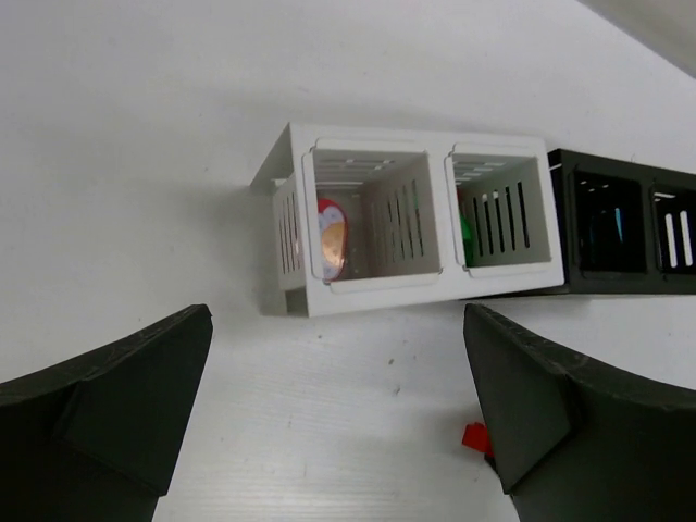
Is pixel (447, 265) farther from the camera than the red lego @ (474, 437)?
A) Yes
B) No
B
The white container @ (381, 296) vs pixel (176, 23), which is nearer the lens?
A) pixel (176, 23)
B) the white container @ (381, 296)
B
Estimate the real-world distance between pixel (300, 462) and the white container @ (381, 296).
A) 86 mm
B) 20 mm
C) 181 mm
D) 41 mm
C
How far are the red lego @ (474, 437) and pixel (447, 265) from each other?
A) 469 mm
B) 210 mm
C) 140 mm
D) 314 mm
B
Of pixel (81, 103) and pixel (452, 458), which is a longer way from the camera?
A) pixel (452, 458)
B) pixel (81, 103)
A
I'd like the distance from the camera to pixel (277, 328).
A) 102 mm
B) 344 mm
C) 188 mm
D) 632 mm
B
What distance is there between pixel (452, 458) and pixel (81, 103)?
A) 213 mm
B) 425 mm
B
